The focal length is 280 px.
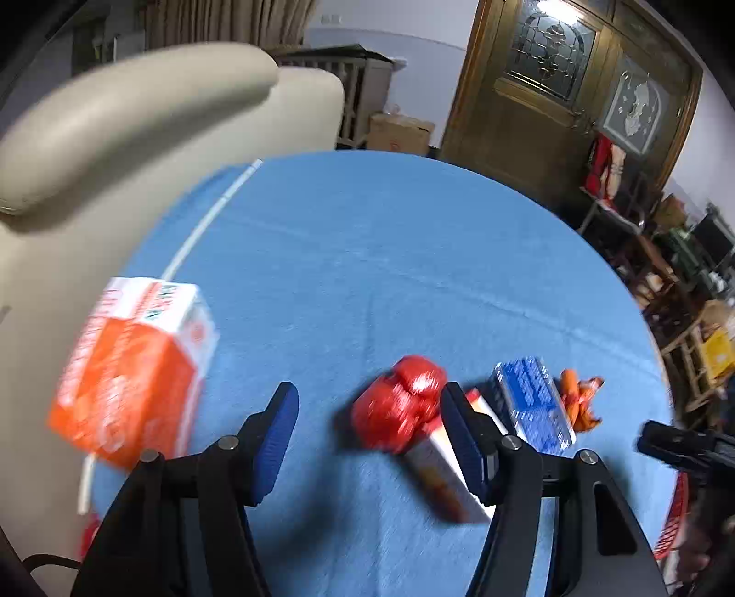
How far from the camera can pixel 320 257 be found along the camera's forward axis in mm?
293

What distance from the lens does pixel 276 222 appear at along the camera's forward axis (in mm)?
325

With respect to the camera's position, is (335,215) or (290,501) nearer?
(290,501)

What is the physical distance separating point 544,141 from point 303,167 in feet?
8.108

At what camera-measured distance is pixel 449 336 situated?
25.3cm

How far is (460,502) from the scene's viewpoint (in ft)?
0.469

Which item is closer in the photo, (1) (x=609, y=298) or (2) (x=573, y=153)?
(1) (x=609, y=298)

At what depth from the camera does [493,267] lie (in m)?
0.335

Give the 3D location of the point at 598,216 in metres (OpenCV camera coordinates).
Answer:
(1.715, -0.730, 1.483)

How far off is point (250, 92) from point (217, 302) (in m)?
0.390

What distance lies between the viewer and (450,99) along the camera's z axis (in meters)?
1.802

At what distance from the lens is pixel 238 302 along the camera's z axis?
23.8cm

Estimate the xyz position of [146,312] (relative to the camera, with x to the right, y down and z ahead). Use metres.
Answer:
(-0.135, -0.001, 0.134)

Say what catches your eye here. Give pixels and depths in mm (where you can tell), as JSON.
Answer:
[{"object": "round blue table", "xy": [367, 256], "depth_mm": 306}, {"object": "beige sofa", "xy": [137, 120]}, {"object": "small orange-and-white box", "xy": [440, 472], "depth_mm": 151}, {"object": "wooden door", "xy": [551, 101]}, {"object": "crumpled red wrapper", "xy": [398, 405], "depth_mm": 158}, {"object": "orange wrapper", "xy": [579, 398], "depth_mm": 201}]

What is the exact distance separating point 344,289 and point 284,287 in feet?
0.190

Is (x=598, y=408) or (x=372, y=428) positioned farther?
(x=598, y=408)

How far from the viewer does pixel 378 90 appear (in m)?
1.663

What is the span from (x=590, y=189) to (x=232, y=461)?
102.35 inches
